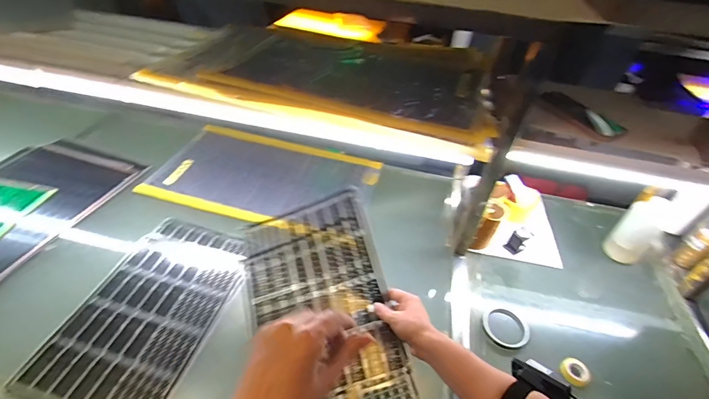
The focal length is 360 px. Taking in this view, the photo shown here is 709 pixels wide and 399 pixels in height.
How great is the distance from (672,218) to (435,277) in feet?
2.000

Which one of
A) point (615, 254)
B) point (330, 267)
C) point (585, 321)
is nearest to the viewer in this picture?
point (330, 267)

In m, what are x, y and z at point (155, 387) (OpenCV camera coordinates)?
(-0.316, 0.298, 0.572)

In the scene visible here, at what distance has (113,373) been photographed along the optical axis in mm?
581

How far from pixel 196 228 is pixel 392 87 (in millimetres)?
553

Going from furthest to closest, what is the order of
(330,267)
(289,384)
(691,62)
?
(691,62), (330,267), (289,384)

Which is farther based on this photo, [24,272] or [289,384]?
[24,272]

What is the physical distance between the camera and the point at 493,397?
17.55 inches

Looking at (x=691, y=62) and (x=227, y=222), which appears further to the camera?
(x=691, y=62)

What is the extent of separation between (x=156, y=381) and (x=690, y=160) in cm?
101.4

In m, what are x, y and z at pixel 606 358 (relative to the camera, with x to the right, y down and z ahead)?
(0.493, 0.311, 0.707)

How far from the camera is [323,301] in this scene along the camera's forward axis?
0.637 meters

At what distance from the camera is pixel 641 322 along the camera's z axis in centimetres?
77.4

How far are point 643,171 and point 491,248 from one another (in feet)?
1.096

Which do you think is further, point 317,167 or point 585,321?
point 317,167

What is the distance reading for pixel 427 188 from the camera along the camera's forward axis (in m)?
1.032

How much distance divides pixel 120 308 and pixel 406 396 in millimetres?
532

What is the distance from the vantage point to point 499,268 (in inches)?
32.21

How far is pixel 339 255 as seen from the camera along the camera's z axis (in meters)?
0.657

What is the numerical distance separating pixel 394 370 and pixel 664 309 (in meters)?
0.661

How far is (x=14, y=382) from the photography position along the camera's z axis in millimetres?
553

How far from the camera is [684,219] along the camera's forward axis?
2.960 feet

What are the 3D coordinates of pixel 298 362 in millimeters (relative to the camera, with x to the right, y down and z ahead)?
(-45, 131, 289)
